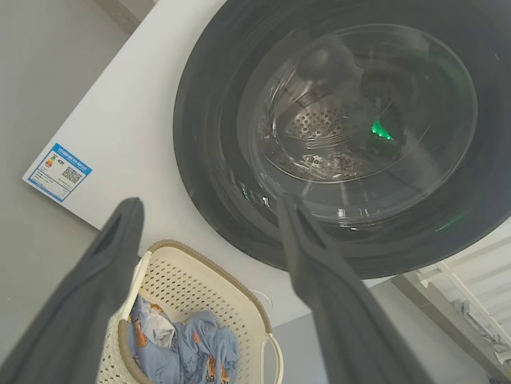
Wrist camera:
(1) From the camera's view, to reach the white washing machine at pixel [387, 59], which way must the blue label sticker travel horizontally?
1. left
2. right
Solution: 2.
(2) To move the white washing machine at pixel [387, 59] onto the spot where the basket at pixel [181, 282] is, which way and how far in camera left/right, up/down and forward/back?
1. right by 270 mm, down by 344 mm, forward by 177 mm
2. left by 270 mm, down by 344 mm, forward by 177 mm
3. right by 270 mm, up by 344 mm, forward by 177 mm
4. left by 270 mm, up by 344 mm, forward by 177 mm
Solution: 2.
(3) As seen in the frame, should the basket at pixel [181, 282] be carried up or down to reach the blue label sticker?
1. up
2. down
Solution: 1.
(4) Does the blue label sticker measure less than 31 mm in width?
1. No
2. Yes
Solution: 1.
